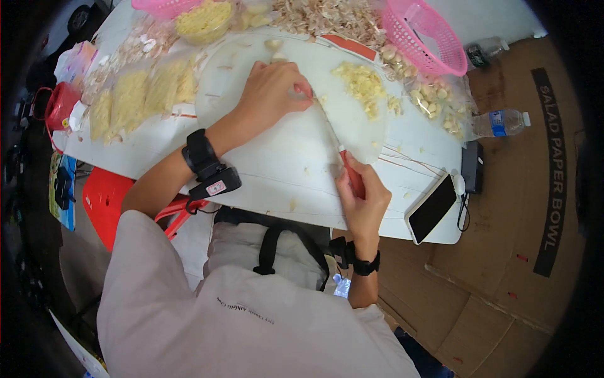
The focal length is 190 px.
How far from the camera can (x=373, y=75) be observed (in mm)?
283

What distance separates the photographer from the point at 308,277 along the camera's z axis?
36.1 centimetres

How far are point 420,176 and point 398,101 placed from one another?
6.09 inches

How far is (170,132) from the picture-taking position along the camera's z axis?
0.246 metres

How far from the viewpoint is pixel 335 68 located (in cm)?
27.9

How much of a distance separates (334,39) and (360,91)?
0.121 metres

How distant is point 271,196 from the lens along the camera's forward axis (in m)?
0.280

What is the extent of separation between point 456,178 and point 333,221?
1.087 ft

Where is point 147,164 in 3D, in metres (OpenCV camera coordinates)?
(-0.242, -0.040, 0.242)

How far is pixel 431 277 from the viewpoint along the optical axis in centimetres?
45.6

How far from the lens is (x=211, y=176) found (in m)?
0.232

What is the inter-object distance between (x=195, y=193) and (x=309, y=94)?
212 millimetres

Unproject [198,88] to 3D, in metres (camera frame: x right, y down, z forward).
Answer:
(-0.158, -0.160, 0.248)

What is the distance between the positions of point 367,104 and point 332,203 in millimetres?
177

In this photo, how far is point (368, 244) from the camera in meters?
0.283

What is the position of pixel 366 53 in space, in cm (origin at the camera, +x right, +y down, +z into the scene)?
(13.2, -25.6, 28.3)

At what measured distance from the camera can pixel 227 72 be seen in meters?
0.251

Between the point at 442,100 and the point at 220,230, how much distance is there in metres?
0.589
